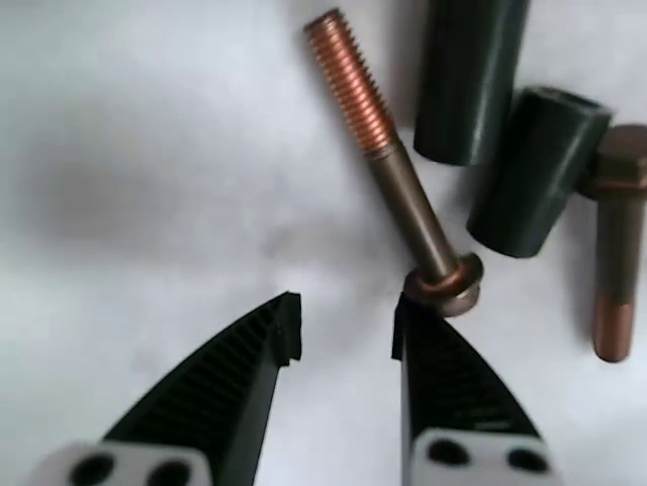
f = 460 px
Which is closest to the camera between the point at [263, 18] and the point at [547, 256]? -> The point at [263, 18].
Which is closest to the camera between the point at [134, 453] and the point at [61, 234]? -> The point at [134, 453].
Which is closest to the camera between the point at [625, 52] and the point at [316, 254]? -> The point at [625, 52].
Is the camera more than 8 inches away from the point at [175, 236]? Answer yes or no. -> No.
how far apart the point at [61, 234] and the point at [316, 254]
Answer in inches. -> 2.7 inches.
How far is the point at [263, 18] to the point at [134, 453] (inches)? -> 3.3 inches.
From the point at [175, 236], how far is the point at [547, 256] (inches)? -> 4.0 inches.
